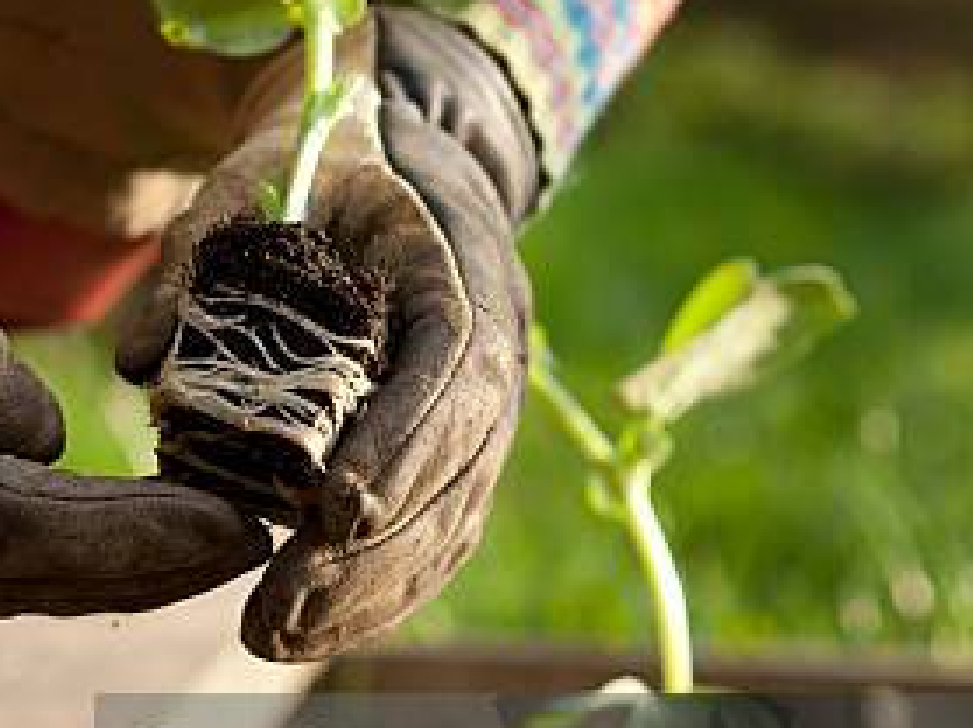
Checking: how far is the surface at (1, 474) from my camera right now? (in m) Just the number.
1.086

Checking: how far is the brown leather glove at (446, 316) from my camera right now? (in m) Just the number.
1.129

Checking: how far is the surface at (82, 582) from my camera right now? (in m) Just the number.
1.086

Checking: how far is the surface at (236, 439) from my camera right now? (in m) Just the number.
1.084

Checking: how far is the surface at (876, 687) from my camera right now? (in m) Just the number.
1.837

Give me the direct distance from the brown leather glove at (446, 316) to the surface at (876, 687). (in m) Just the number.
0.759

